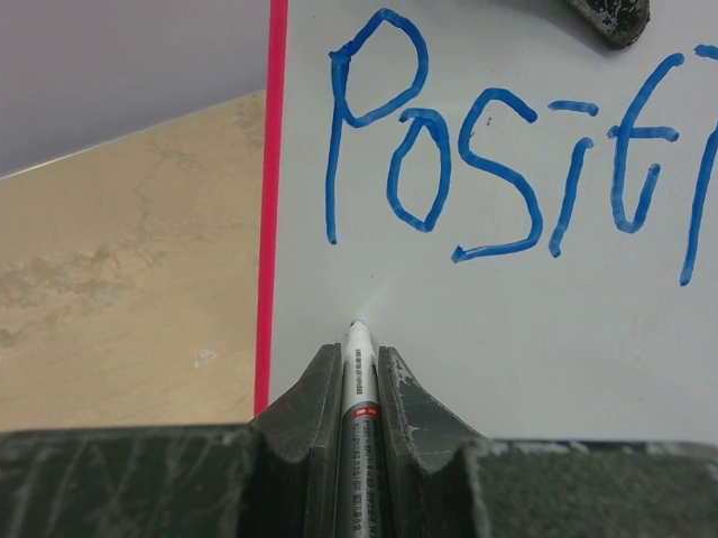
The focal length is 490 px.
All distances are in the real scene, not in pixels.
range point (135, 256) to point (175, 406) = 153mm
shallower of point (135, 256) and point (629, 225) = point (629, 225)
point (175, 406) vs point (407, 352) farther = point (175, 406)
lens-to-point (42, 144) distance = 566mm
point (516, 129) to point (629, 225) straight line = 50mm
